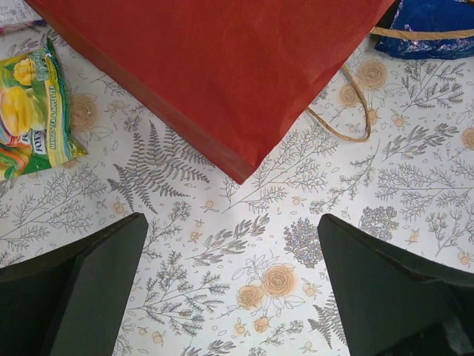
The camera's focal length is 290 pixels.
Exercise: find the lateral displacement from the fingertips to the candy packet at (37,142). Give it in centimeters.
left: 21.3
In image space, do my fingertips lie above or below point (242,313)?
above
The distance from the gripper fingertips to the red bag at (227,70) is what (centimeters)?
11.0
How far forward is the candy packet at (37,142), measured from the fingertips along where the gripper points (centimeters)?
14.9
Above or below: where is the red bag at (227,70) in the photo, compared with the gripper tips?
above
